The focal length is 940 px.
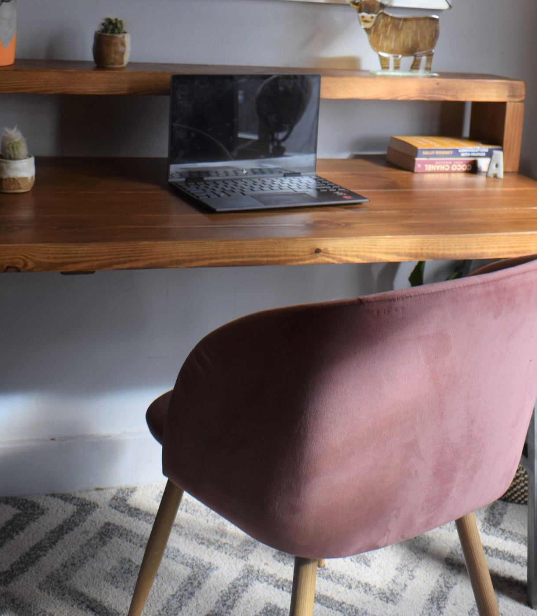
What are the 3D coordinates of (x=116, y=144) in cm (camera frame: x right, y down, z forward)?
(-32, -34, 199)

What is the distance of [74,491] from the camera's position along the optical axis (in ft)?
7.09

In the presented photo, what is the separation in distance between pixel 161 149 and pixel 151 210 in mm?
455

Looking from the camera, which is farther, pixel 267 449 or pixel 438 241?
pixel 438 241

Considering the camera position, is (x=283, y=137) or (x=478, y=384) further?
(x=283, y=137)

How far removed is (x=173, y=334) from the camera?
7.09 feet

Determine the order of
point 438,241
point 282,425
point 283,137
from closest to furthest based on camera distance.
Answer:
1. point 282,425
2. point 438,241
3. point 283,137

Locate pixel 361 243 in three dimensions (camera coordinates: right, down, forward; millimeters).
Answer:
(151, -104, 1531)

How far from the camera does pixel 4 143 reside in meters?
1.64

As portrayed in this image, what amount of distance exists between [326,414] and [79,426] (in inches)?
45.4

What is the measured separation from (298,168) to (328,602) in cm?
86

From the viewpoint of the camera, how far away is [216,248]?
1457 mm

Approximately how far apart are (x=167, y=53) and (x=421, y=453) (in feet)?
3.64

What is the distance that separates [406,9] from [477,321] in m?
1.15

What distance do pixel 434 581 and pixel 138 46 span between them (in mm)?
1249

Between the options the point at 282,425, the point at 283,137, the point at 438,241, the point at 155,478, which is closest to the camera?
the point at 282,425

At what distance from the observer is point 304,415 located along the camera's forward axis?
1.13 meters

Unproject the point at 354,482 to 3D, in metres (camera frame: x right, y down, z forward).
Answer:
(0.11, 0.22, 1.20)

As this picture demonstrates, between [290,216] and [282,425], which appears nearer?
[282,425]

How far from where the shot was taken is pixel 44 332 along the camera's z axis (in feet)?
6.75

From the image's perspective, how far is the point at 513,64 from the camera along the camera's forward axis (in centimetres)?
220

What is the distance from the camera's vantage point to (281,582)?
1871 millimetres

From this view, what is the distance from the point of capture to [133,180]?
180 cm
